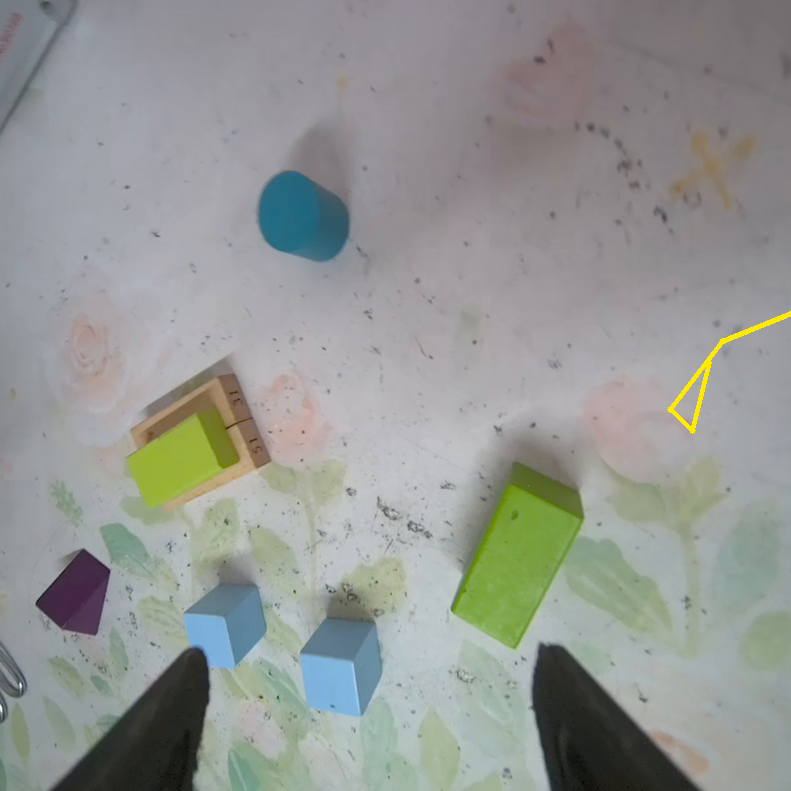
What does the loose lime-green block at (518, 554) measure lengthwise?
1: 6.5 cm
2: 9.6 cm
1

